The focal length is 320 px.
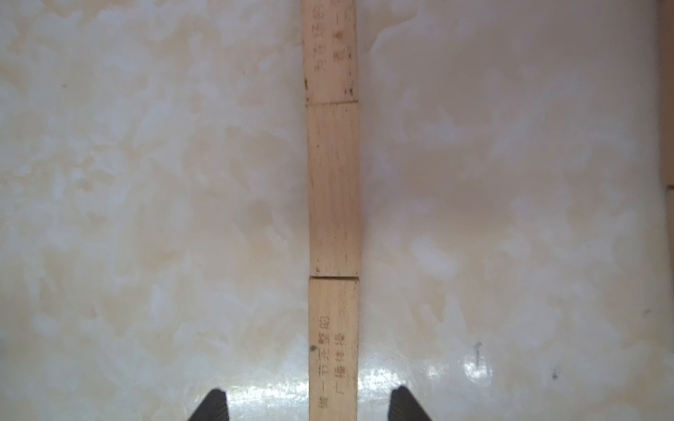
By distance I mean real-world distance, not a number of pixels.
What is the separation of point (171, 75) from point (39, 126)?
84 mm

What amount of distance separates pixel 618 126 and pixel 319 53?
13.9 cm

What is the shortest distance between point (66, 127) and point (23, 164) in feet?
0.114

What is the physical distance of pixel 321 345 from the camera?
155mm

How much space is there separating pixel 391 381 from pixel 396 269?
5.7 centimetres

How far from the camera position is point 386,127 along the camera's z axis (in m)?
0.162

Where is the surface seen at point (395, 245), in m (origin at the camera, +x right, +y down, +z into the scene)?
(0.028, 0.017, 0.166)

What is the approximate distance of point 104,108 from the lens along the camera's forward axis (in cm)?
16.3

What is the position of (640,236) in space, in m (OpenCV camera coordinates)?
(0.139, 0.012, 0.165)

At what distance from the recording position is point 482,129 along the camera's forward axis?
0.531 feet

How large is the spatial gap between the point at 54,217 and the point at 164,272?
0.239 feet

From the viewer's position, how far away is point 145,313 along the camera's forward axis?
0.171 meters

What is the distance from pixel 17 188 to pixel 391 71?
8.59 inches

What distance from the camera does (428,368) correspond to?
0.558 feet

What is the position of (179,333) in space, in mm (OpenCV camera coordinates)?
(-90, 66, 171)

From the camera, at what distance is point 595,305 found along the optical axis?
16.7 centimetres

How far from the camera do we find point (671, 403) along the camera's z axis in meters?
0.169

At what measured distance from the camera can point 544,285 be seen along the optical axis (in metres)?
0.166
